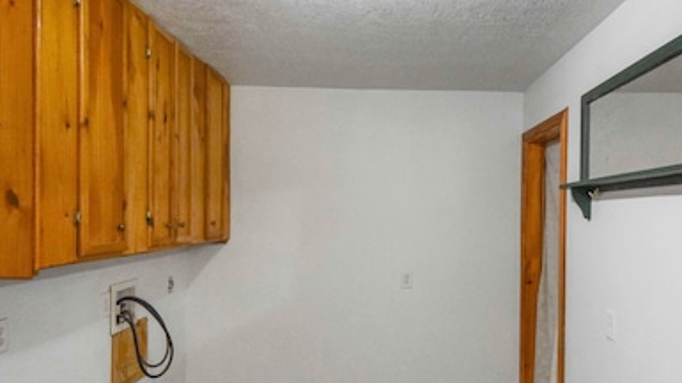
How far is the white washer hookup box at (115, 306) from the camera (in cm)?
243.5
